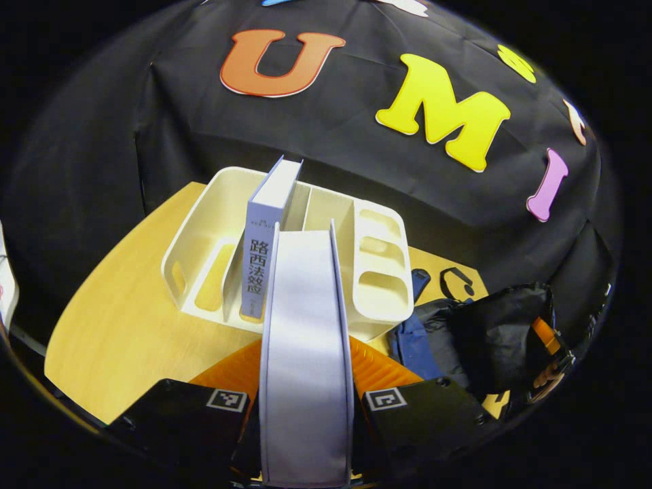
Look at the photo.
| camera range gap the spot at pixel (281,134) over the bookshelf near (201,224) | 15.9 cm |
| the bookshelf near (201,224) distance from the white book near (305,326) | 27.2 cm |
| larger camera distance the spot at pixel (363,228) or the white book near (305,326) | the spot at pixel (363,228) |
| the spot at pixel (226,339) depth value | 26.3 cm |
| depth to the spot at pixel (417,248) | 66.1 cm |
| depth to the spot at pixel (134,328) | 20.1 cm |
